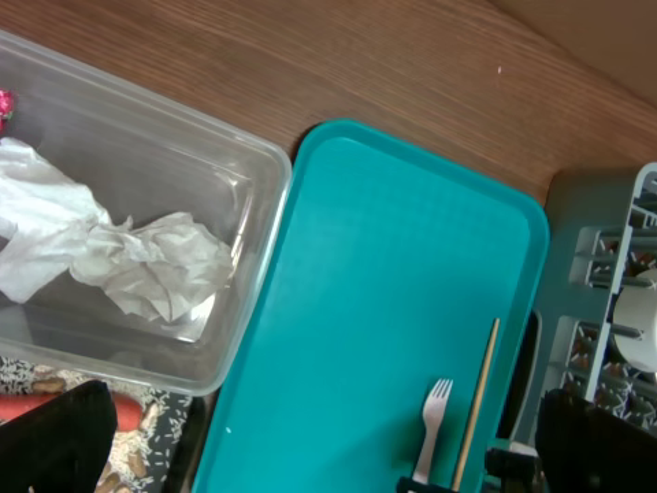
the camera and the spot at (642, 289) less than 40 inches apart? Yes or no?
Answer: yes
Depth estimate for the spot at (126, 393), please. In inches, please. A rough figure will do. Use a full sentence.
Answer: The distance between the lens and the spot at (126, 393) is 15 inches.
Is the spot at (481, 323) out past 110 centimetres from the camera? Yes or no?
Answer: no
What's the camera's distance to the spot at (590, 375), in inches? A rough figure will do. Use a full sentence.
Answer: The spot at (590, 375) appears at a camera distance of 16 inches.
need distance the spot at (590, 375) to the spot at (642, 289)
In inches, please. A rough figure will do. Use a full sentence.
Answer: Going straight from the spot at (590, 375) to the spot at (642, 289) covers 5 inches.
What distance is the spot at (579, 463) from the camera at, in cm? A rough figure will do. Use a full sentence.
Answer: Along the camera's viewing axis, the spot at (579, 463) is 8 centimetres out.
